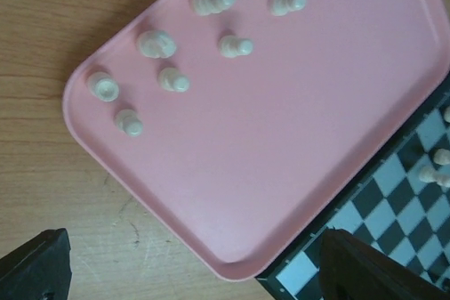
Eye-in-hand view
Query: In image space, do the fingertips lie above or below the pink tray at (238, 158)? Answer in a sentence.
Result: In the photo, the fingertips are below the pink tray at (238, 158).
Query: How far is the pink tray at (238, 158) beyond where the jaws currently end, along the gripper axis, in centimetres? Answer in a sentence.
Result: Along the tool axis, the pink tray at (238, 158) sits beyond the tool tip by 16.5 cm.
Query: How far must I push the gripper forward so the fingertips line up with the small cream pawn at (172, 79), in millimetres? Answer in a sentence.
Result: In the pointing direction, the distance still to close between the jaws and the small cream pawn at (172, 79) is 143 mm.
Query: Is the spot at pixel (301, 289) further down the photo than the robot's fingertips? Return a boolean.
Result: True.
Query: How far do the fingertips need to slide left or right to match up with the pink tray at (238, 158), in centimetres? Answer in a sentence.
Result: Seen from the wrist camera, the pink tray at (238, 158) is offset from the fingertips by 3.4 cm right.
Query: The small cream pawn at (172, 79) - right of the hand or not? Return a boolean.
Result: False
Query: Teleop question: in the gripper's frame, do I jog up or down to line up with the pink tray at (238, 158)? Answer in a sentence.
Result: In the end effector's frame, pointing straight at the pink tray at (238, 158) requires the gripper to move down.
